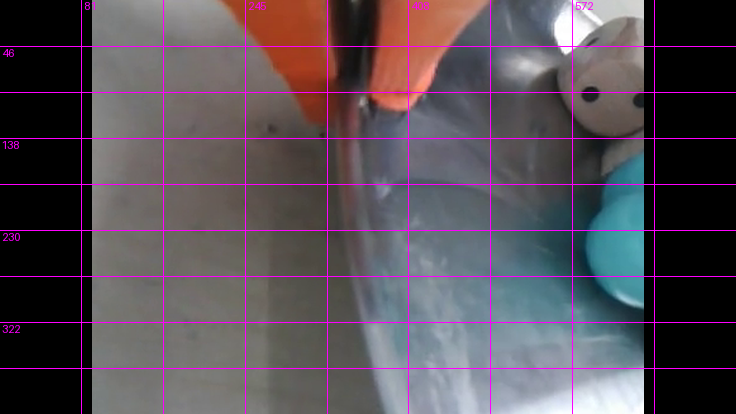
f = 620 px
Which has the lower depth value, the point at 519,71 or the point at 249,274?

the point at 249,274

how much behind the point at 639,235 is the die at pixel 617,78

2.9 centimetres

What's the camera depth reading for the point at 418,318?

12.3 centimetres

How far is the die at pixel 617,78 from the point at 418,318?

9.4 centimetres

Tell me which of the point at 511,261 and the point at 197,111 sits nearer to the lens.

the point at 197,111

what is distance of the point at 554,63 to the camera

18.6 centimetres

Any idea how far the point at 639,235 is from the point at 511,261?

2.9 centimetres

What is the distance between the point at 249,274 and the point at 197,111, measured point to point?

3.3 centimetres

